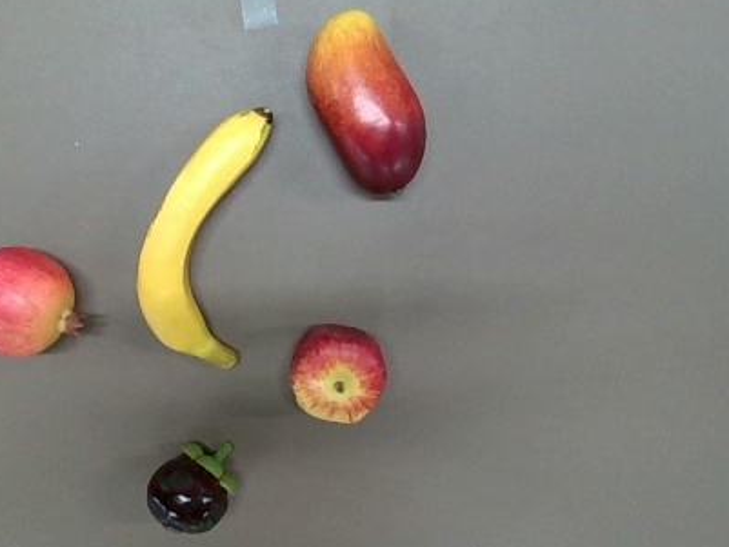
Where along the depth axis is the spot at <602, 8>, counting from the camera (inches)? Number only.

20.4

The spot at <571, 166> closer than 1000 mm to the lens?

yes

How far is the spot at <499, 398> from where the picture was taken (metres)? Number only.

0.561

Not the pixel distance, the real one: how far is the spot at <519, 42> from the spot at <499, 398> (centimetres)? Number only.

26.4

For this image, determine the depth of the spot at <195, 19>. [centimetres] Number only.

48.9

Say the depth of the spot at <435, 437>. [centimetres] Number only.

56.2

